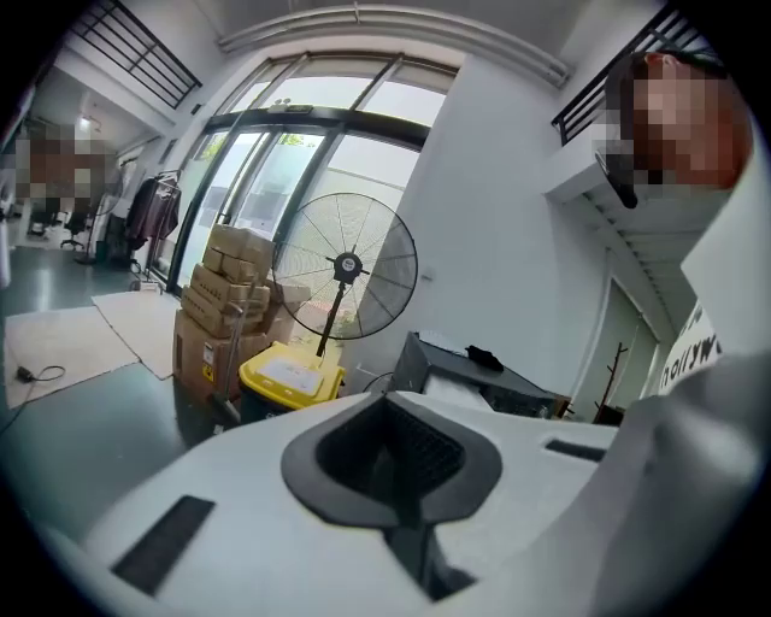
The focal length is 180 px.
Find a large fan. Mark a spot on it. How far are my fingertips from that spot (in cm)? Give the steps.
Where the fingertips would meet: at (398, 390), depth ~ 11.0 cm
Large fan: at (346, 247), depth ~ 92.3 cm
Ahead = object depth - fingertip depth = 92.3 - 11.0 = 81.3 cm
Right of the fingertips ~ -21.8 cm
Down from the fingertips ~ -36.7 cm
Straight-line distance = sqrt(ahead**2 + right**2 + down**2) = sqrt(81.3**2 + (-21.8)**2 + (-36.7)**2) = 91.8 cm
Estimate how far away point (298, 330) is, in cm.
178.2
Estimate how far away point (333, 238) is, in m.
0.89
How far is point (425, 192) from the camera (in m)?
1.20
